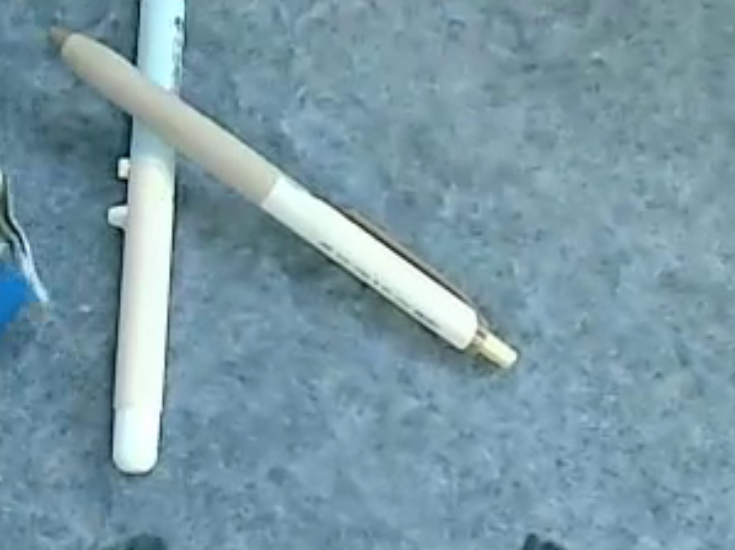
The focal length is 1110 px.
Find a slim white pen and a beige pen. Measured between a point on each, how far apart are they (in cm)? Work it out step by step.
Slim white pen: at (146, 170), depth ≈ 28.8 cm
Beige pen: at (355, 249), depth ≈ 28.5 cm
Offset across the image ≈ 5.8 cm
Depth offset = 28.8 - 28.5 = 0.3 cm
Distance = sqrt(offset across the image^2 + depth offset^2) = sqrt(5.8^2 + 0.3^2) = 5.8 cm
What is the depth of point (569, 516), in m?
0.287
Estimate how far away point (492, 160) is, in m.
0.308
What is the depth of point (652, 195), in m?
0.312
